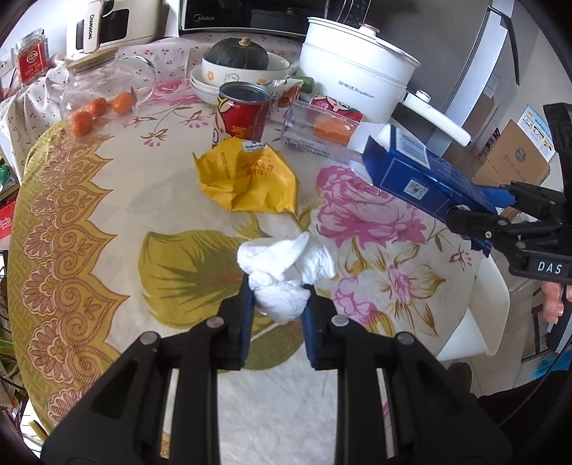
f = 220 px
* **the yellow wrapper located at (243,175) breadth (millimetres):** 87
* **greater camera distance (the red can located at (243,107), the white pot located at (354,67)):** white pot
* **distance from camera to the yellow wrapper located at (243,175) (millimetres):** 193
